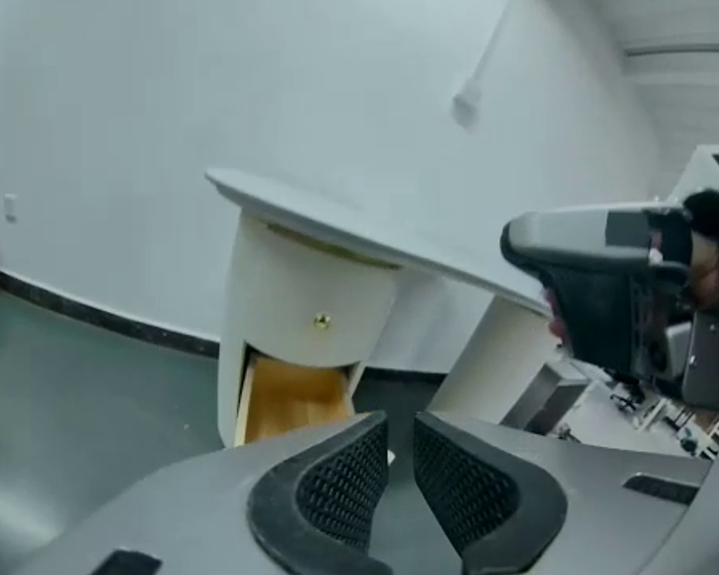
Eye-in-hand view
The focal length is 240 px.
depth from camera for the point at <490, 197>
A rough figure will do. 92 cm.
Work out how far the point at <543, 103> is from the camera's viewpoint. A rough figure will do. 76 cm.
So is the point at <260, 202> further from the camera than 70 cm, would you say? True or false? False.
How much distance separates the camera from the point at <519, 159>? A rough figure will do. 86 cm.
